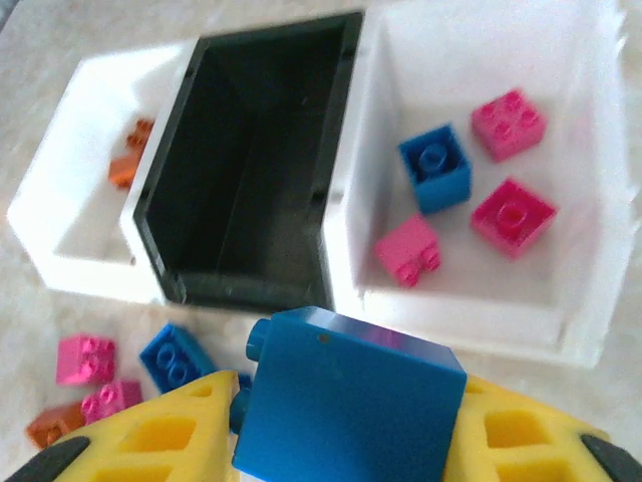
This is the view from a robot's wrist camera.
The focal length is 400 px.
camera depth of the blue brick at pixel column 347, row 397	7.3 cm
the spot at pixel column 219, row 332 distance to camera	27.5 cm
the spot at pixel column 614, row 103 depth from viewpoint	16.0 cm
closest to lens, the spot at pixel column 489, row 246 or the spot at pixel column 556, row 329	the spot at pixel column 556, row 329
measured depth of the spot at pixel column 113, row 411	25.9 cm
